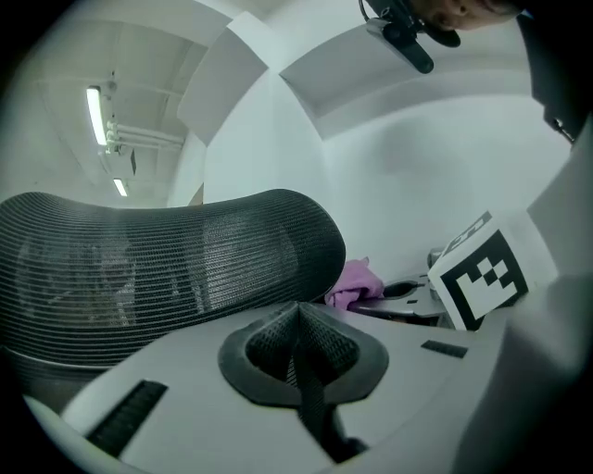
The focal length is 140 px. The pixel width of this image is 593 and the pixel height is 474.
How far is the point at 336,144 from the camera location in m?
0.31

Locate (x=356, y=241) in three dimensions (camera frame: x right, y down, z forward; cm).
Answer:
(13.1, 1.6, 29.0)

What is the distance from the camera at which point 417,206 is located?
212 mm

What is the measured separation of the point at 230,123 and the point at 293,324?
472 millimetres

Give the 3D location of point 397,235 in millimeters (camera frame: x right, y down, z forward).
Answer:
(198, 3, 239)

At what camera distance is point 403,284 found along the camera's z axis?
0.16m

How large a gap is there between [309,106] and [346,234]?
1.157ft

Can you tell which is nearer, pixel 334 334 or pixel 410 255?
pixel 334 334

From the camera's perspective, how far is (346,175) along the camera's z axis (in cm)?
30.0

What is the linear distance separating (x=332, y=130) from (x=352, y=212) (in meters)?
0.23

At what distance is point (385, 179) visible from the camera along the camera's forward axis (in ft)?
0.81

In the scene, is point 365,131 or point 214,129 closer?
point 365,131

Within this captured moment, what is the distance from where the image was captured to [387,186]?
247 millimetres

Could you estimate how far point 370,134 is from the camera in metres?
0.26

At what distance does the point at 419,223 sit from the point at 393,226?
5.1cm

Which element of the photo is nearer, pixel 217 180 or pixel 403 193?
pixel 403 193

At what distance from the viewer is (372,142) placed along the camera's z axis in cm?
25.9

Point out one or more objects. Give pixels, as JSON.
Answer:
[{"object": "cloth", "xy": [358, 283]}]
